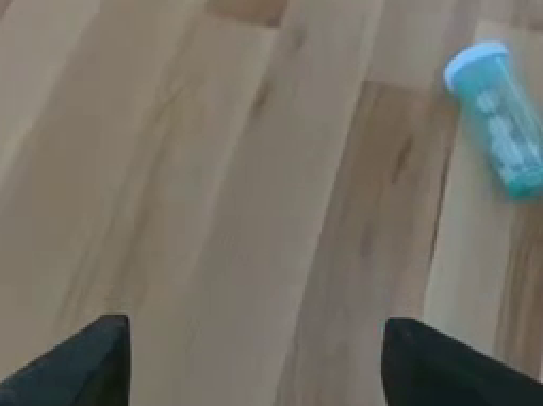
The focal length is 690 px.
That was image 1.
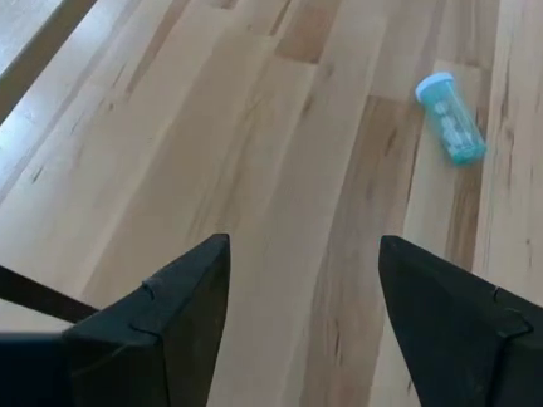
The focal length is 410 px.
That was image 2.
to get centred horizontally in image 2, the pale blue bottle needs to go left.
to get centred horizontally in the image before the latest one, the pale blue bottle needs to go left.
